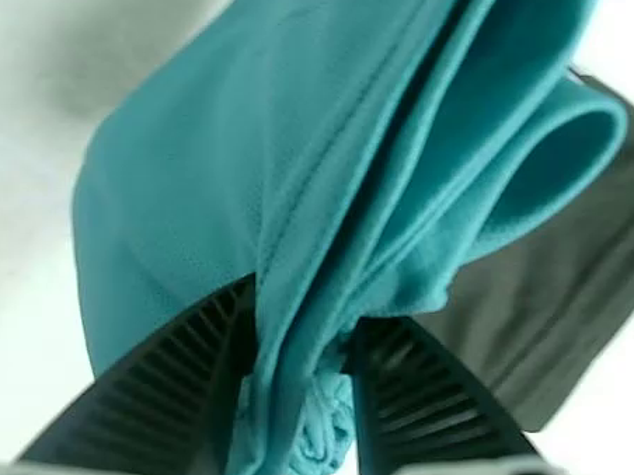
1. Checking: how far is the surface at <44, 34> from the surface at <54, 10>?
Approximately 0.010 m.
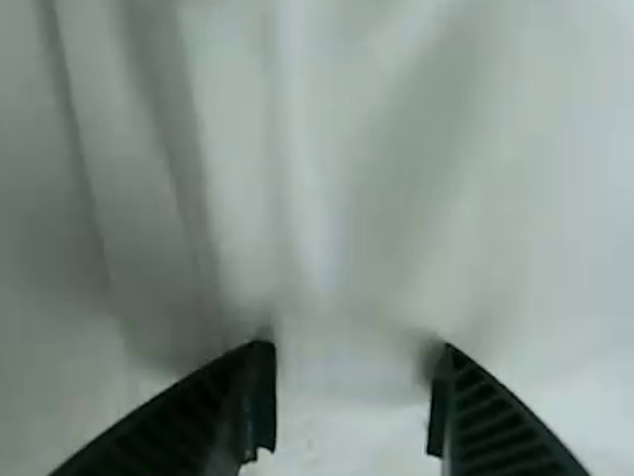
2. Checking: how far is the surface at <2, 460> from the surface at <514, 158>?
Approximately 0.102 m.
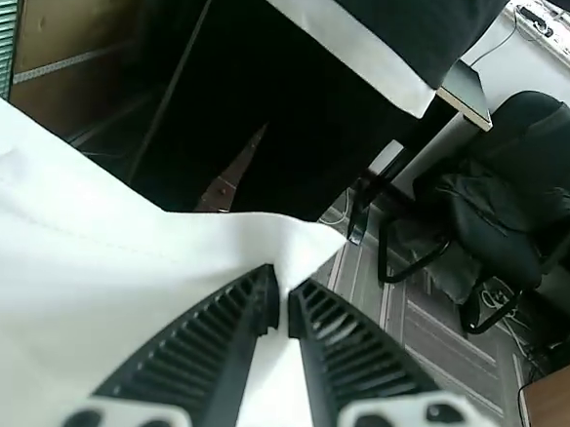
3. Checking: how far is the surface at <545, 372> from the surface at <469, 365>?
Approximately 0.427 m.
